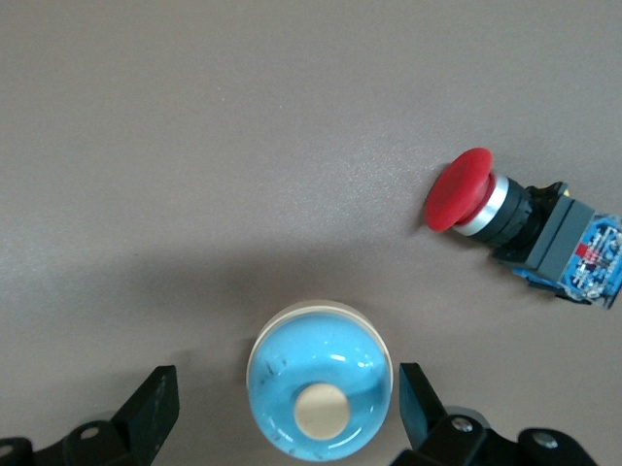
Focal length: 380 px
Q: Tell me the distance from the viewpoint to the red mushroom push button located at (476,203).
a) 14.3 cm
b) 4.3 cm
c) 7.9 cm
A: a
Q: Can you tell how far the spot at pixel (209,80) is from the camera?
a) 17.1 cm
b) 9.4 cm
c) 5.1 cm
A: a
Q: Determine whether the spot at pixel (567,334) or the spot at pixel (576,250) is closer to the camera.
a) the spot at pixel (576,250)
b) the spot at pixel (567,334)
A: a
